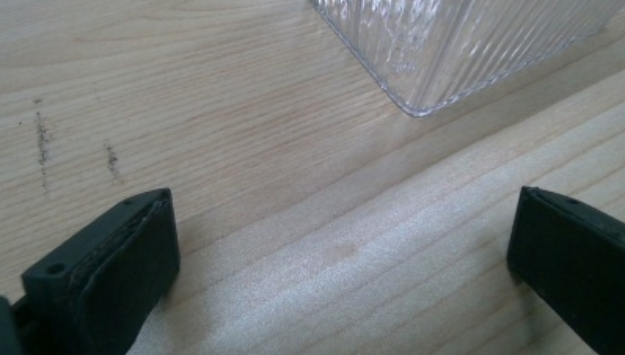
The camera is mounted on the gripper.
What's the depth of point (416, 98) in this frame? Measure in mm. 120 mm or so.
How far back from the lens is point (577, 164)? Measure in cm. Roughly 11.9 cm from the viewpoint.
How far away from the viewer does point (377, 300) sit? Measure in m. Maybe 0.099 m.
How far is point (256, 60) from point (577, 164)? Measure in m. Best guess: 0.124 m.
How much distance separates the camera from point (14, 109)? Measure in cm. 12.3 cm.
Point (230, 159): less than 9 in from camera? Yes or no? Yes.
